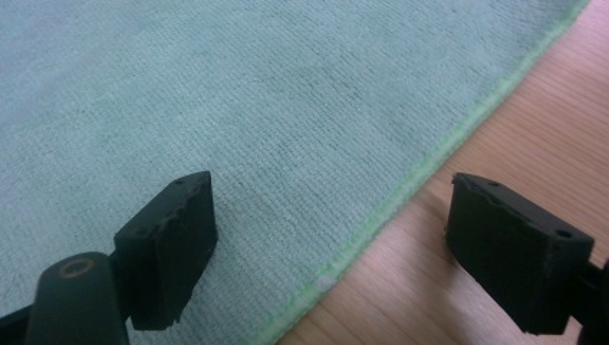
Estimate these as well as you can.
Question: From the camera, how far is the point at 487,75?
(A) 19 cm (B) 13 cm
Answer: (B)

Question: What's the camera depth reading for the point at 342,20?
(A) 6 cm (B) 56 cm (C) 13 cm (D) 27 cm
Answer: (C)

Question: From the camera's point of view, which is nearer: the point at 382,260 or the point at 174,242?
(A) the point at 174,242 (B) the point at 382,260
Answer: (A)

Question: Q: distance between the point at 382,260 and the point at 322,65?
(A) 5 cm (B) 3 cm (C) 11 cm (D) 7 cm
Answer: (D)

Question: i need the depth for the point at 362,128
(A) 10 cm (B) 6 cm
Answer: (A)

